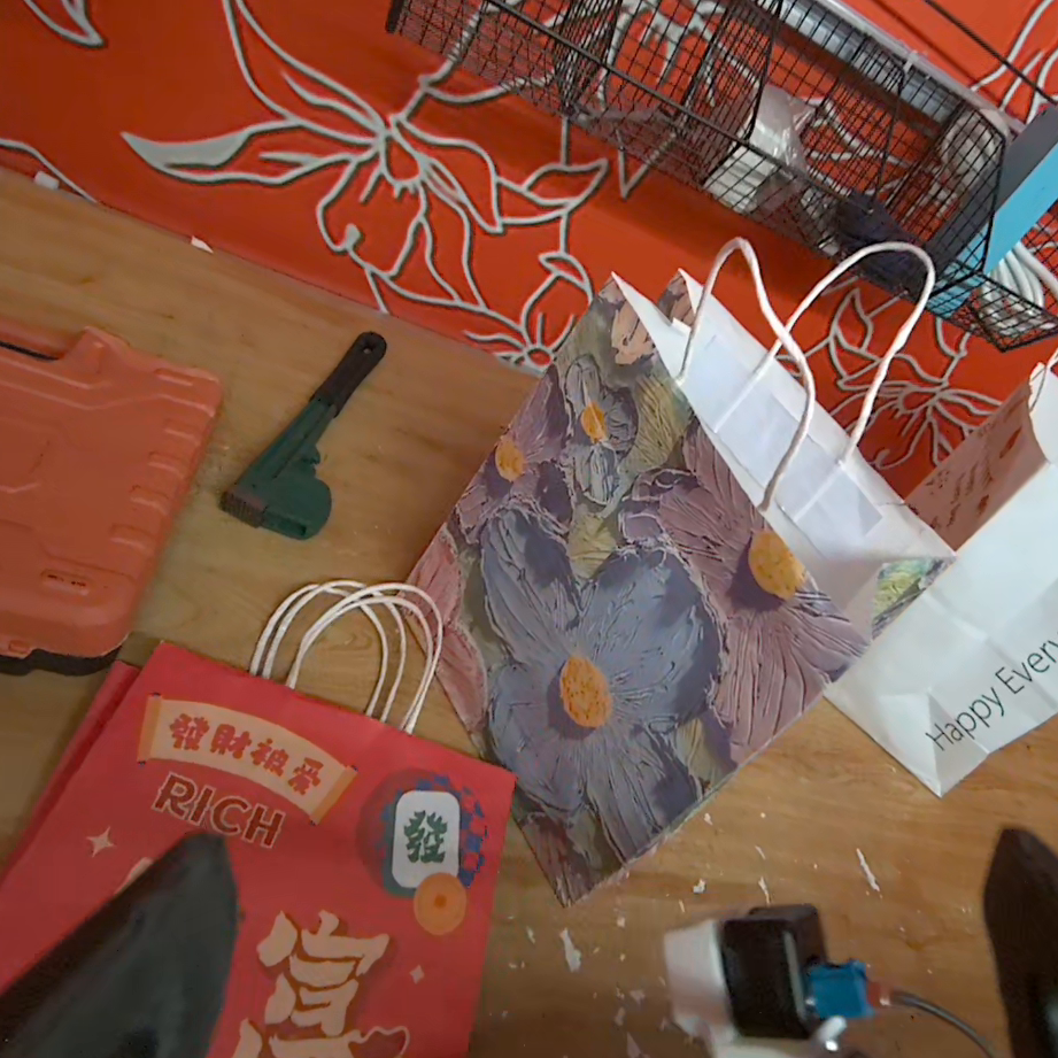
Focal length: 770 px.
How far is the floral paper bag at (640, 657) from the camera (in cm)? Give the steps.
Actual span ~ 20.4 cm
Edges: (498, 443), (722, 780)
Apparent span = sqrt((722 - 498)**2 + (780 - 443)**2) = 405 px
Depth = focal length * actual span / apparent span = 770 * 20.4 / 405 = 38.8 cm
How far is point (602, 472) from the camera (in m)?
0.390
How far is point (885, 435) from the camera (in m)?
0.931
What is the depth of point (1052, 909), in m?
0.080
